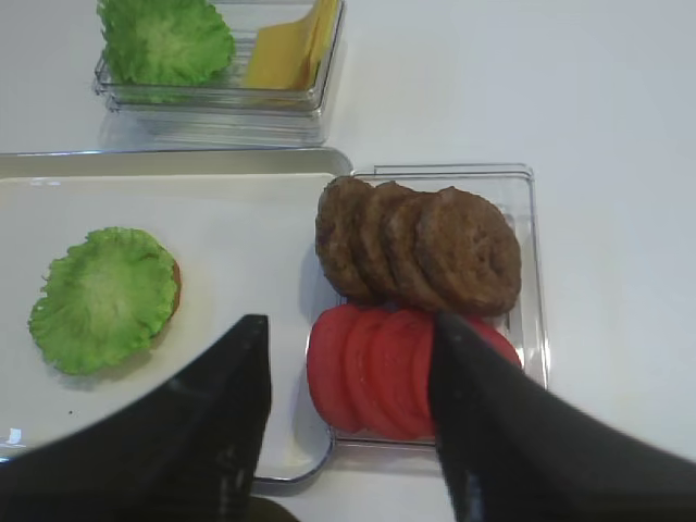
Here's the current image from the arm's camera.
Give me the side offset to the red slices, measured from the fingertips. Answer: 20 mm right.
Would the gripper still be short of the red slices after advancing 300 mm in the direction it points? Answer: Nope.
